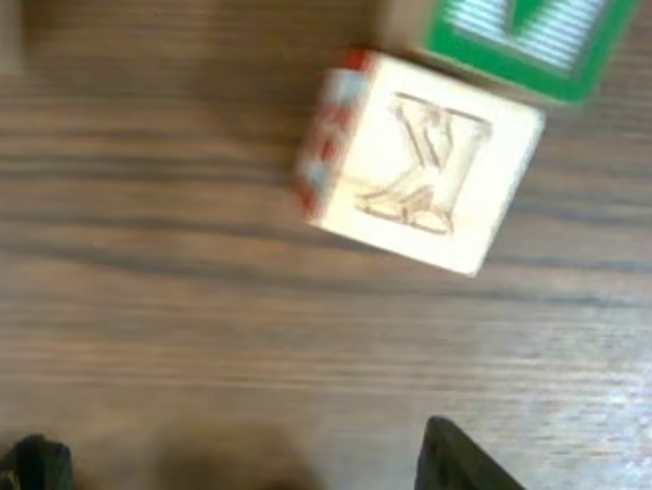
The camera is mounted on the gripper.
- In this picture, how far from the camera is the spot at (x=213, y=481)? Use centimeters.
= 15.8
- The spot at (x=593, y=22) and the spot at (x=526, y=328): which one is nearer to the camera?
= spot at (x=593, y=22)
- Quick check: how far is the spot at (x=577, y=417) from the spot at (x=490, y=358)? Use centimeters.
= 2.8
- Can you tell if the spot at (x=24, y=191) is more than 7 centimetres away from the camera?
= Yes.
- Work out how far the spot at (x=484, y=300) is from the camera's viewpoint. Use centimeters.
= 15.5
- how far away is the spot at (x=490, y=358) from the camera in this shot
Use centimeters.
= 16.0
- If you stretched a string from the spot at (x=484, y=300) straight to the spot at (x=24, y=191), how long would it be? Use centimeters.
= 10.6
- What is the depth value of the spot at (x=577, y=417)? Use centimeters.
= 16.8
